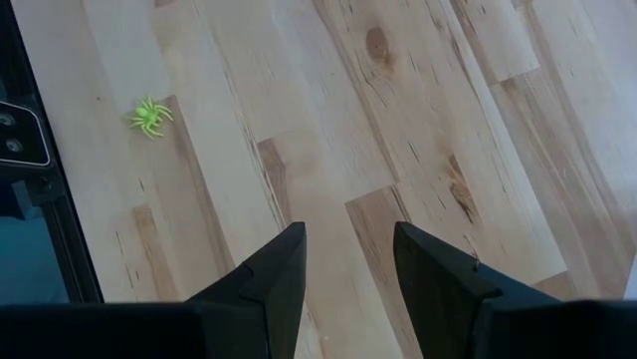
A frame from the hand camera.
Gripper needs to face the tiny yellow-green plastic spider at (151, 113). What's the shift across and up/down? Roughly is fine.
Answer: 141 mm left, 18 mm up
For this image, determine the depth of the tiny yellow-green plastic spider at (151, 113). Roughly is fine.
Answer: about 238 mm
